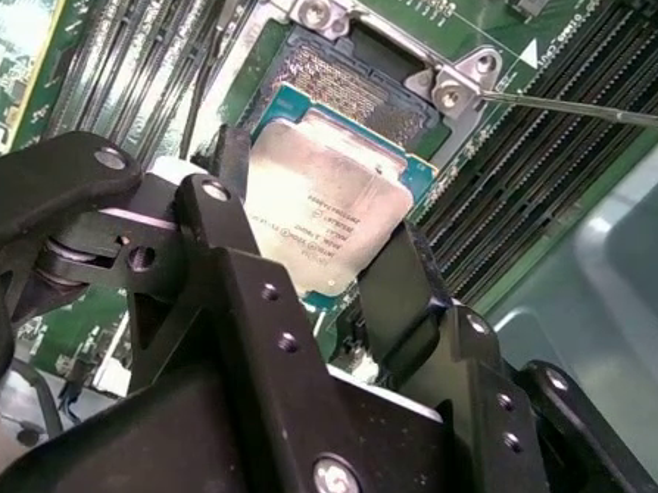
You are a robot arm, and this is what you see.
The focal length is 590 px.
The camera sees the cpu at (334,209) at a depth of 151 mm.
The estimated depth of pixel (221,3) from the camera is 159 mm.
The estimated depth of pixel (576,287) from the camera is 200 mm.
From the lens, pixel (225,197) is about 114 mm away.
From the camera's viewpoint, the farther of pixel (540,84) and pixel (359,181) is pixel (540,84).
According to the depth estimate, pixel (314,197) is 149 mm from the camera.
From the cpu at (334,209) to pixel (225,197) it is 43 mm.
